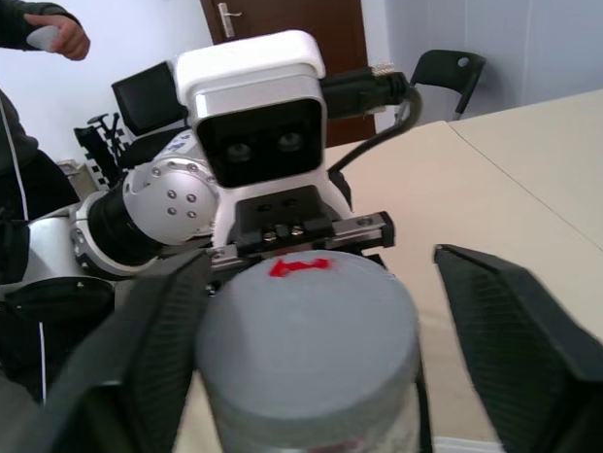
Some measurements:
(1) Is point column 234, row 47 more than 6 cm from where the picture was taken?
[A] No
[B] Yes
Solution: [B] Yes
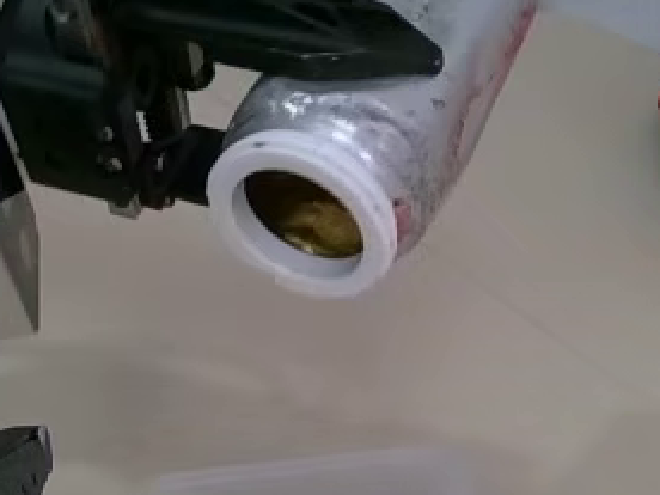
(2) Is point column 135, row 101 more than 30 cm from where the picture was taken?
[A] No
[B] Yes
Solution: [A] No
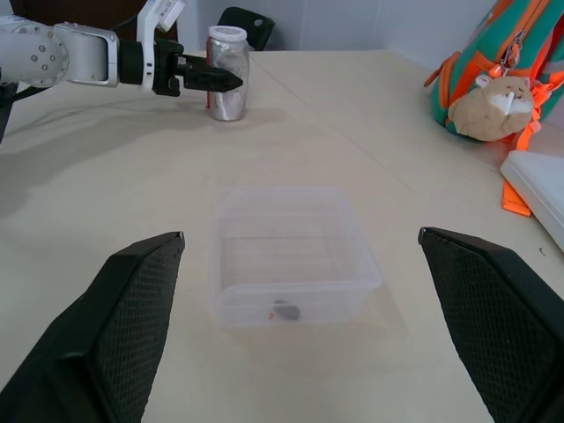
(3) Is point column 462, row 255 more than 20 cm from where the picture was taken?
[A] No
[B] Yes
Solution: [A] No
